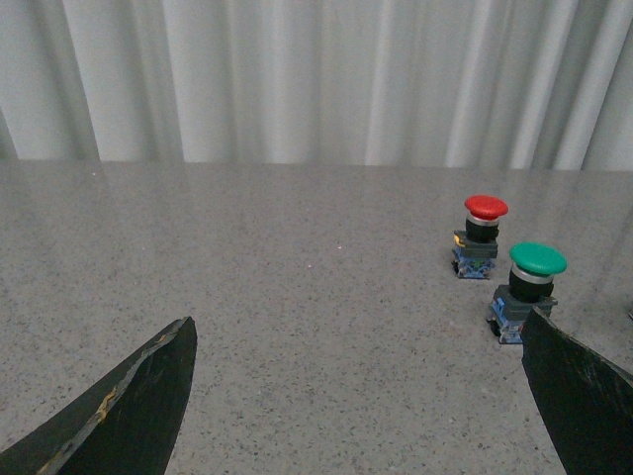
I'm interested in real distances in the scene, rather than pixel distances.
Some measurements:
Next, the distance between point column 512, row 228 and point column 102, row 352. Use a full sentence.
The 3D distance between point column 512, row 228 and point column 102, row 352 comes to 457 mm.
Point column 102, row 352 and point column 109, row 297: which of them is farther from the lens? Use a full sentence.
Checking point column 102, row 352 against point column 109, row 297, the farther from the camera turns out to be point column 109, row 297.
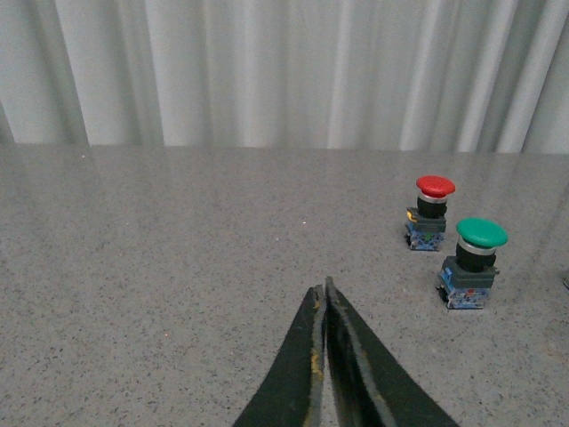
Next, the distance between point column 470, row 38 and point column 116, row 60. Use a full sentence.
The 3D distance between point column 470, row 38 and point column 116, row 60 comes to 624 mm.
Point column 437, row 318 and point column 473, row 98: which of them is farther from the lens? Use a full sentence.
Checking point column 437, row 318 against point column 473, row 98, the farther from the camera turns out to be point column 473, row 98.
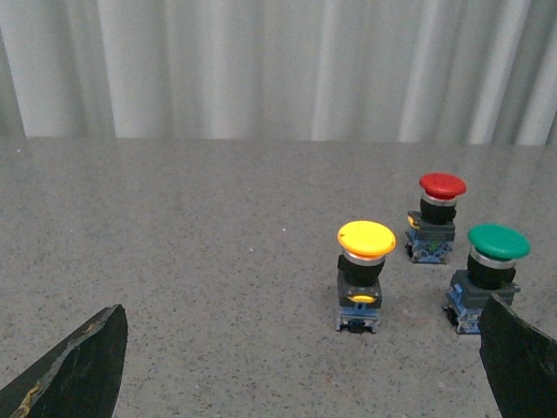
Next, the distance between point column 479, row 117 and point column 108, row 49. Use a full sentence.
The 3D distance between point column 479, row 117 and point column 108, row 49 comes to 576 mm.
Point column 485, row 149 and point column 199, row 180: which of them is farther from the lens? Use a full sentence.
Checking point column 485, row 149 against point column 199, row 180, the farther from the camera turns out to be point column 485, row 149.
